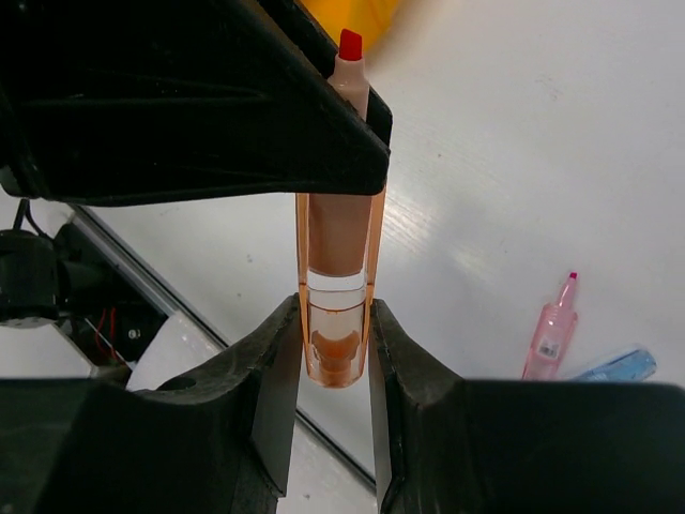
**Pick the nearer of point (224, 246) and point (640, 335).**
point (640, 335)

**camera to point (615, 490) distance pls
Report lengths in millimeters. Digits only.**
29

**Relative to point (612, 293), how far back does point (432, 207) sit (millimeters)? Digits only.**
54

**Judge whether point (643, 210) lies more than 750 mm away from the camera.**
No.

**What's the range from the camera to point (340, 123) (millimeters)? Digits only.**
101

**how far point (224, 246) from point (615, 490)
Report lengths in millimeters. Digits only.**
463

